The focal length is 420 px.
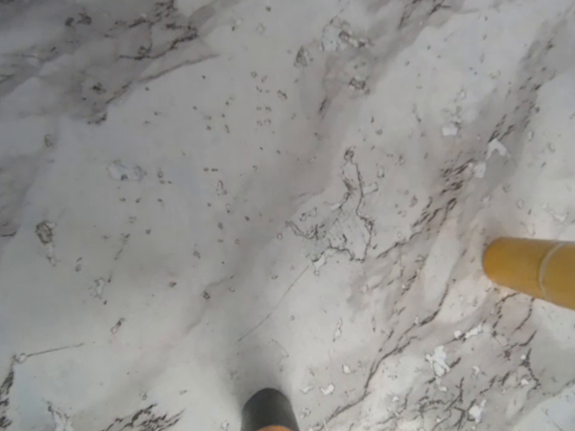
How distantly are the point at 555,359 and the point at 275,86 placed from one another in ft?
0.487

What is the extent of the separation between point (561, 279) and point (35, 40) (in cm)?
17.9

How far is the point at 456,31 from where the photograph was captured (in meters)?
0.156

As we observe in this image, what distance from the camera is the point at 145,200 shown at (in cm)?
14.5

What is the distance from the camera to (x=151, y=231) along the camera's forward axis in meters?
0.145

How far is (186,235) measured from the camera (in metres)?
0.147

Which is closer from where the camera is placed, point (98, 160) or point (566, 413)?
point (98, 160)

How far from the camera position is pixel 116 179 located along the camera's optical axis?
14.4 cm

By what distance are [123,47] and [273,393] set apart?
12.3 cm

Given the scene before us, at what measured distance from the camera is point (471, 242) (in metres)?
0.159

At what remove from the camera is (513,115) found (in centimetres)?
15.9

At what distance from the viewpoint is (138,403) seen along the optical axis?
0.146m

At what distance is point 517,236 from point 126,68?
6.07 inches

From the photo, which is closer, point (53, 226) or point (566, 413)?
point (53, 226)

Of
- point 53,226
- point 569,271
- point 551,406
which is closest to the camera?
point 569,271

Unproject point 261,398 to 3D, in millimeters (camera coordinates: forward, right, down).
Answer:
(145, -9, 60)

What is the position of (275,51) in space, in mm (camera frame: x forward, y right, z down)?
(148, -4, -54)

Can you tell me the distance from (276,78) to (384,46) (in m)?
0.041

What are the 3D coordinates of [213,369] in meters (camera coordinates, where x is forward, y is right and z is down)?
(0.149, -0.026, 0.052)

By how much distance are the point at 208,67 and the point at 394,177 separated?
2.97 inches

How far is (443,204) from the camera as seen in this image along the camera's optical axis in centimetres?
15.7

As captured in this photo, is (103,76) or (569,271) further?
(103,76)

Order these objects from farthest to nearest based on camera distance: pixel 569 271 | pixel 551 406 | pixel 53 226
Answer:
pixel 551 406 > pixel 53 226 > pixel 569 271
